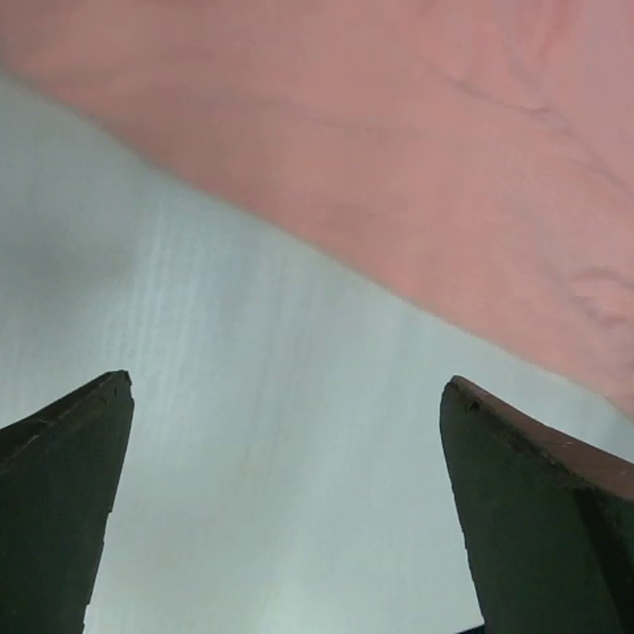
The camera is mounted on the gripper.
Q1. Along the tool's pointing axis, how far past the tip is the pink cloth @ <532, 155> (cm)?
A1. 18.9 centimeters

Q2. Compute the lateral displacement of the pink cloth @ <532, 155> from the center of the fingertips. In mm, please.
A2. 139 millimeters to the right

